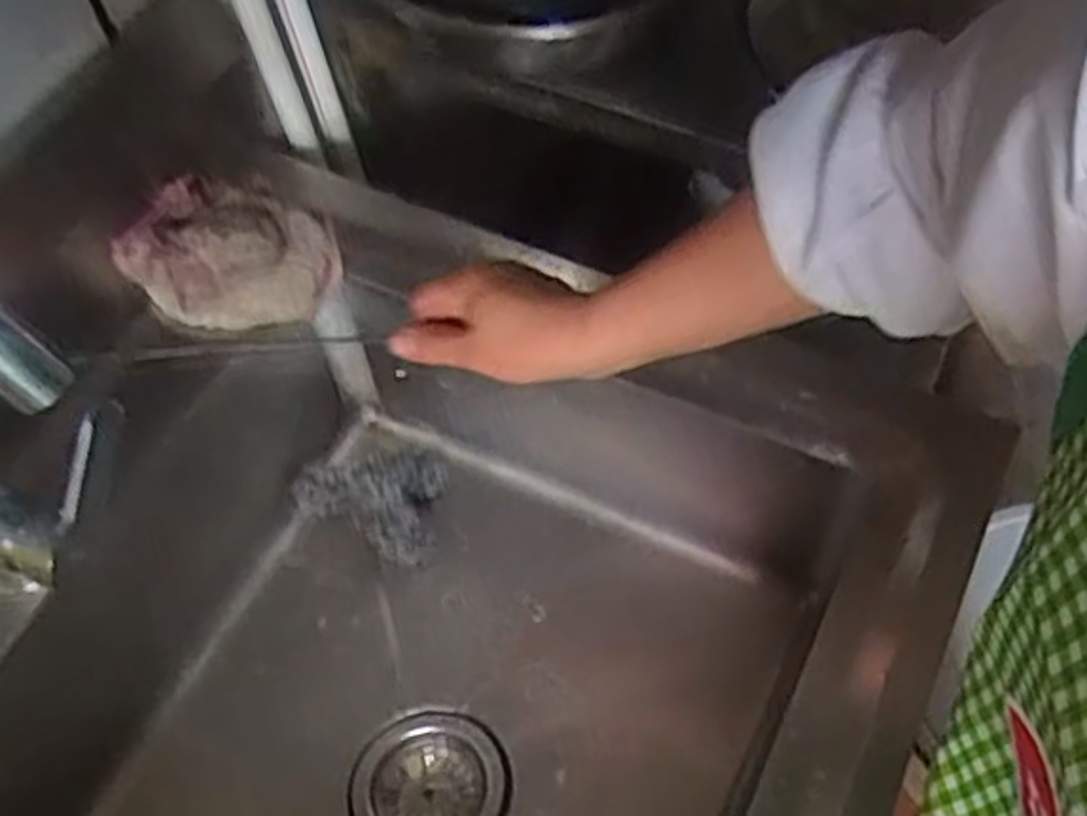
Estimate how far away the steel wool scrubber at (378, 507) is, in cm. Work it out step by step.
Endpoints: (292, 488), (445, 487)
Real span ≈ 11.7 cm
Span in pixels = √((445 - 292)² + (488 - 487)²) = 153 px
Focal length ≈ 1090 px
Distance = focal length × real span / span in pixels = 1090 × 11.7 / 153 = 83.4 cm
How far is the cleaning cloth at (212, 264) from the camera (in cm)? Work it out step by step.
Endpoints: (114, 238), (338, 281)
Real span ≈ 14.9 cm
Span in pixels = √((338 - 114)² + (281 - 238)²) = 228 px
Distance = focal length × real span / span in pixels = 1090 × 14.9 / 228 = 71.2 cm
